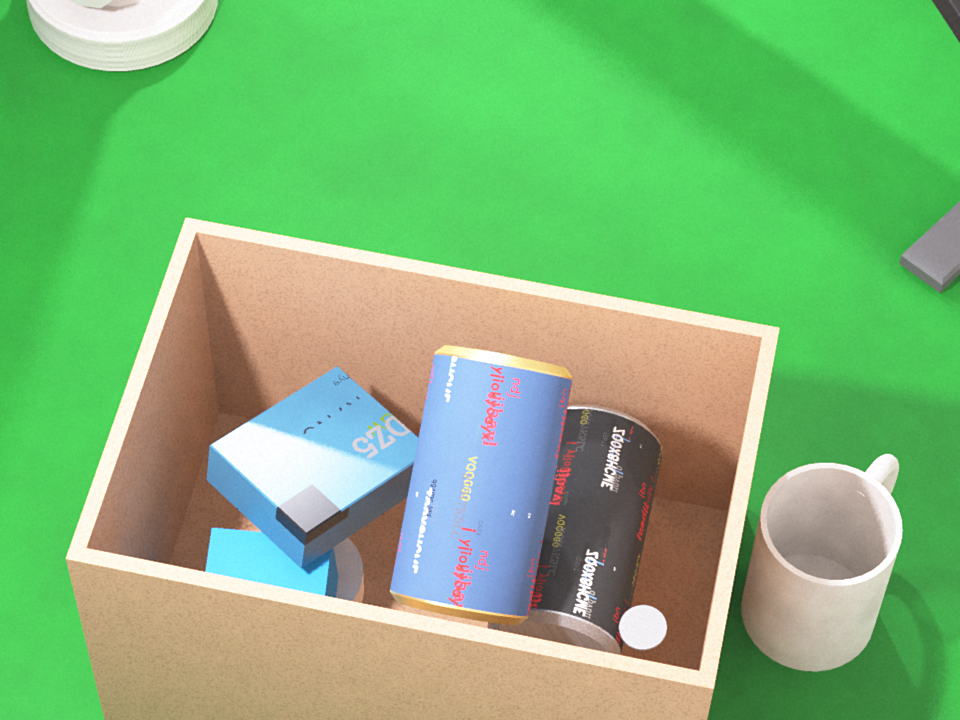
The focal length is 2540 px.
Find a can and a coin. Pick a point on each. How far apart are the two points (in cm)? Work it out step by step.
Can: pixel (481, 485), depth ≈ 115.9 cm
Coin: pixel (643, 628), depth ≈ 121.6 cm
Gap in the image plane ≈ 10.5 cm
Depth gap = 121.6 - 115.9 = 5.7 cm
Total distance = √(gap in the image plane² + depth gap²) = √(10.5² + 5.7²) = 11.9 cm
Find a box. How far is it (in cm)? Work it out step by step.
Position in the image: (315, 466)
Opposite edges: (244, 515), (391, 415)
Size in the image = √((391 - 244)² + (515 - 415)²) = 178 px
Actual size ≈ 9.1 cm
Distance = focal length × actual size / size in the image = 2540 × 9.1 / 178 = 129.9 cm
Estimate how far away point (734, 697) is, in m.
1.32
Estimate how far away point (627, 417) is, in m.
1.26
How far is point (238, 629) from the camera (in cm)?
118.2
